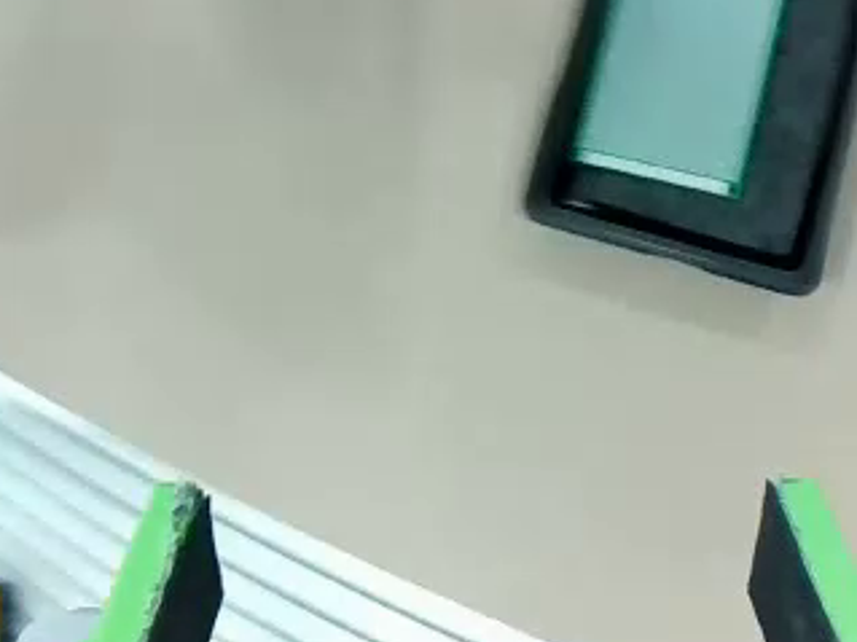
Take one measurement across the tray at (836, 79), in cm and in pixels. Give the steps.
True span ≈ 13.2 cm
Edges: (578, 23), (852, 100)
Apparent span = sqrt((852 - 578)^2 + (100 - 23)^2) = 285 px
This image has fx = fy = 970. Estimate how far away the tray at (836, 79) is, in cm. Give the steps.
Distance from the camera = focal length * true span / apparent span = 970 * 13.2 / 285 = 44.9 cm
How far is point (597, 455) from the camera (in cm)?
44.6
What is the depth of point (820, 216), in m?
0.397
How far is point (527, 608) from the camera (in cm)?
45.0
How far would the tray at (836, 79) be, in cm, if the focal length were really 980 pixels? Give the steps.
Distance from the camera = focal length * true span / apparent span = 980 * 13.2 / 285 = 45.4 cm
